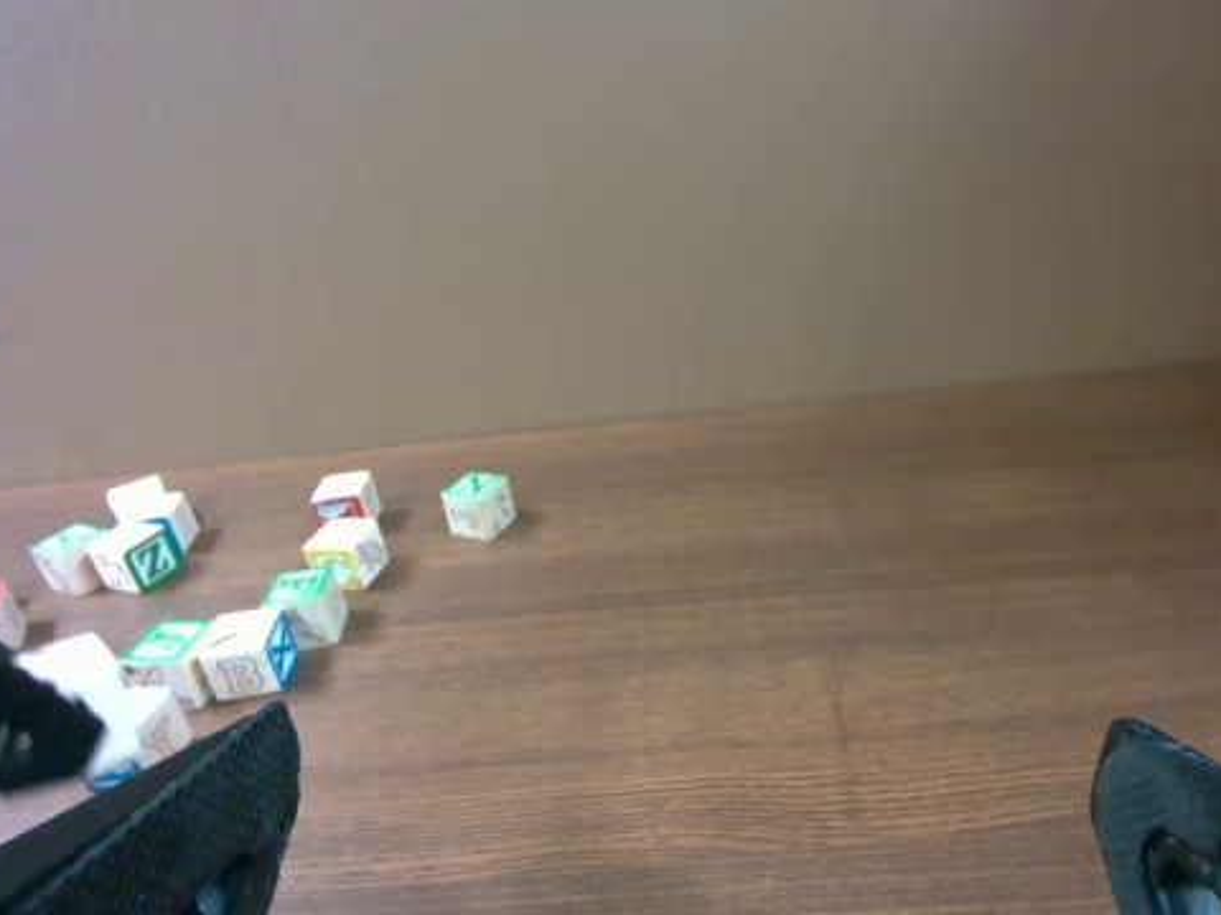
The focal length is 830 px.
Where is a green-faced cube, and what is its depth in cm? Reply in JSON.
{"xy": [482, 512], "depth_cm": 48.7}
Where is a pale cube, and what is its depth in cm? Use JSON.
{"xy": [250, 644], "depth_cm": 37.5}
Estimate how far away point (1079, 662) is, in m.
0.36
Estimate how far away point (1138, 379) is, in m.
0.62
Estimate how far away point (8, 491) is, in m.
0.62
